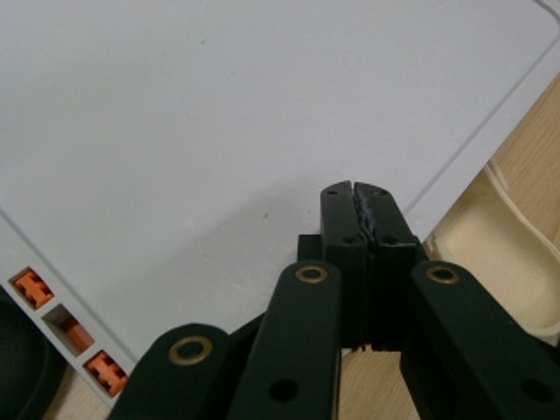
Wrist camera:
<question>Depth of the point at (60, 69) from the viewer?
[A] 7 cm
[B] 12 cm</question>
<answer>[B]</answer>
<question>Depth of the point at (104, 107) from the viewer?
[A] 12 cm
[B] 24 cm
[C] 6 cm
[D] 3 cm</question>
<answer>[A]</answer>
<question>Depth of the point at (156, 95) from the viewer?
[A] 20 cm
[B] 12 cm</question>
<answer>[B]</answer>
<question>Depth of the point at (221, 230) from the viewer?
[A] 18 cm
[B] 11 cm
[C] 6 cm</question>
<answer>[B]</answer>
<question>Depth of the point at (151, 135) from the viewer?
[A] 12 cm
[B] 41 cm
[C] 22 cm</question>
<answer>[A]</answer>
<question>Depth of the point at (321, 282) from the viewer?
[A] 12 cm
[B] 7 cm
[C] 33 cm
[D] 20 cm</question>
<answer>[B]</answer>
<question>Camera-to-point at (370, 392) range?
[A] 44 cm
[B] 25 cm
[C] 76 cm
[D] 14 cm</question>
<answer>[B]</answer>
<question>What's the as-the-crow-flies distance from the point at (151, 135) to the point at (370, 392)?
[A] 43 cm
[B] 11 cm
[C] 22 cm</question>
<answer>[C]</answer>
